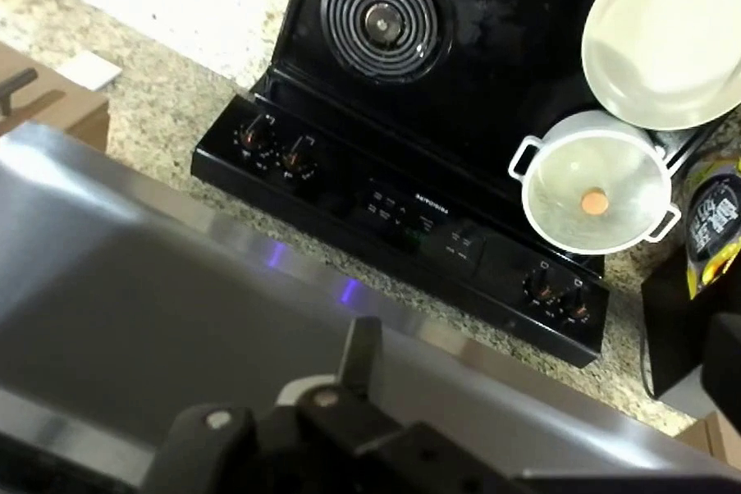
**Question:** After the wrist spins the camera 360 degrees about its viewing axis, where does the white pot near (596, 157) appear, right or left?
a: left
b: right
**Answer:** b

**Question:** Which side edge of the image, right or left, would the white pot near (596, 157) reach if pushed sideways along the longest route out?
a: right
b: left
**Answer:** b

